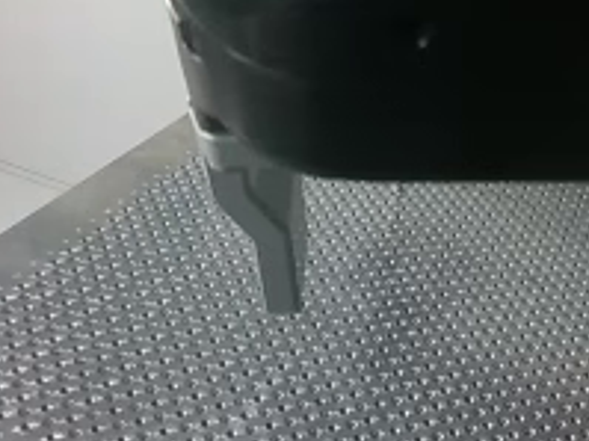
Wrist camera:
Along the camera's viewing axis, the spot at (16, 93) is 200.2 cm out.
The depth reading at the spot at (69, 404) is 63.8 cm.
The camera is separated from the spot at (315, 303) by 75.8 cm.
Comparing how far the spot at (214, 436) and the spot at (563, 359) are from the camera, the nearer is the spot at (214, 436).
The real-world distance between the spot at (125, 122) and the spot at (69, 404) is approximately 133.0 cm.
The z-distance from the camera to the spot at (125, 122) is 191.3 cm.
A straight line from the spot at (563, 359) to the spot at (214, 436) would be 29.7 cm long.
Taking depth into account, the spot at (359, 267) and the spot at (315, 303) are 7.2 cm apart.
